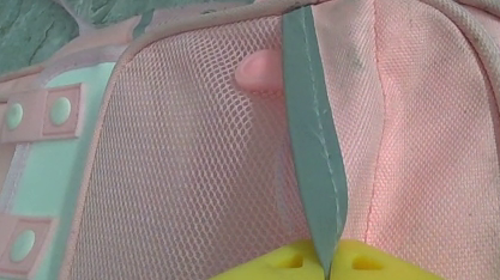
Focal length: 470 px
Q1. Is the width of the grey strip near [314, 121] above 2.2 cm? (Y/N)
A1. N.

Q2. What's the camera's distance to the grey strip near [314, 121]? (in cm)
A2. 10.9 cm.

